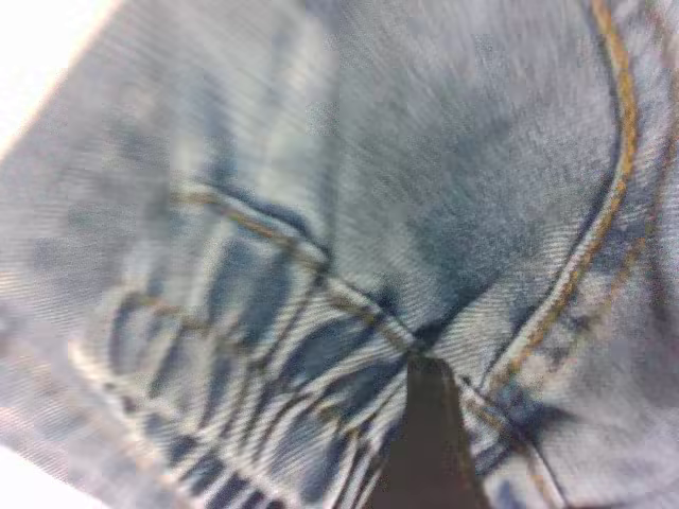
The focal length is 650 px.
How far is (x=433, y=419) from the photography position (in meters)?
0.101

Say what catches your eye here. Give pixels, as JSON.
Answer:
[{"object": "ruched waistband", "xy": [265, 351]}]

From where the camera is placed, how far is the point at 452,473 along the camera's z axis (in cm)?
8.7

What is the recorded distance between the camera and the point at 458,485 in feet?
0.276
